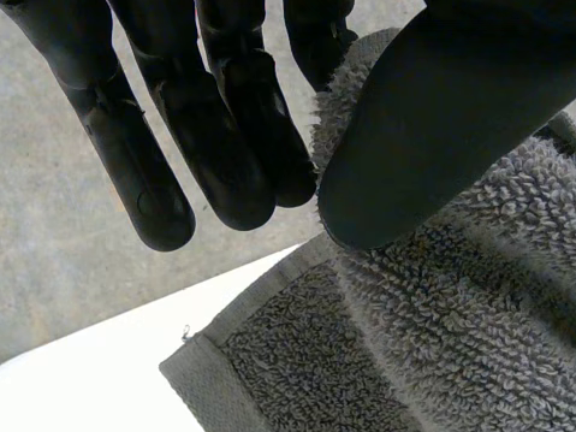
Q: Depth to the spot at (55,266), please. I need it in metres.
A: 0.638 m
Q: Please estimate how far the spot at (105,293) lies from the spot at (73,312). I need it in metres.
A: 0.049 m
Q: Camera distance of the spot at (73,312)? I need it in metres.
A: 0.651 m
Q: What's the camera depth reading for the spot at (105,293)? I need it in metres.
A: 0.657 m
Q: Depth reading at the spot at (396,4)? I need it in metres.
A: 0.696 m
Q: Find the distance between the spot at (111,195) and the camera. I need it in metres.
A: 0.642 m
